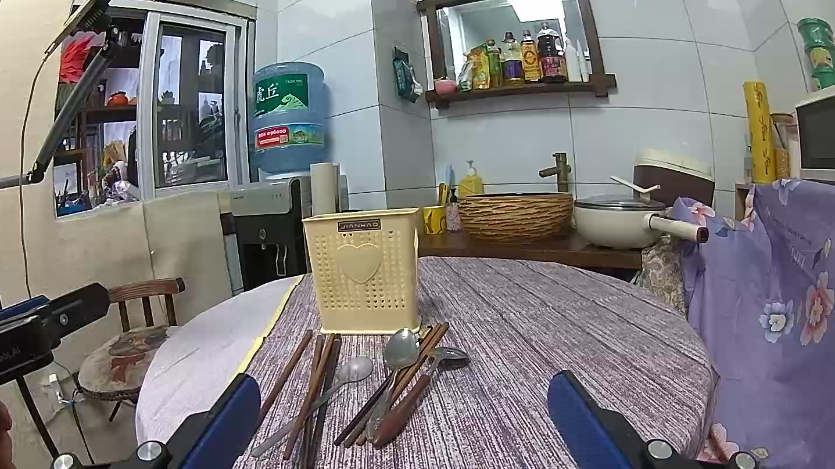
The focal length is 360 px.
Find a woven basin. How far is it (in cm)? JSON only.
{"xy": [515, 214], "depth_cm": 94.9}
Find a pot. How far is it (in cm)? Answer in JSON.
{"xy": [622, 226], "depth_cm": 77.2}
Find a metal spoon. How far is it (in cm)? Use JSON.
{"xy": [401, 350], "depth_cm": 35.9}
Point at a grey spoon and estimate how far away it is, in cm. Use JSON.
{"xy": [337, 382], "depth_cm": 33.6}
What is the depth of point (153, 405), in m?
0.281
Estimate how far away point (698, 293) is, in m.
0.617
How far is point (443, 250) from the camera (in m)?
1.046
